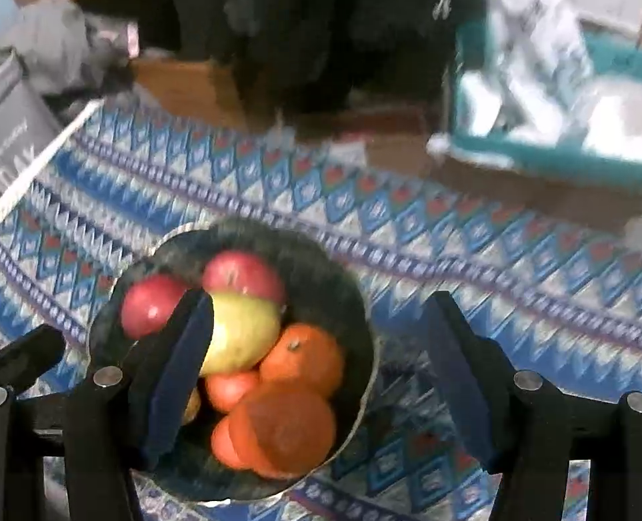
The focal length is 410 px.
Tell me if the spot at pixel (318,458) is nearer to the camera than 20 cm. Reply YES or NO.
NO

Do you think the spot at pixel (34,298) or the spot at pixel (298,21) is closer to the camera?
the spot at pixel (34,298)

Give me the range from the camera to the spot at pixel (521,450).
5.7 cm

For this image, determine the depth of the spot at pixel (555,75).
42.0 cm

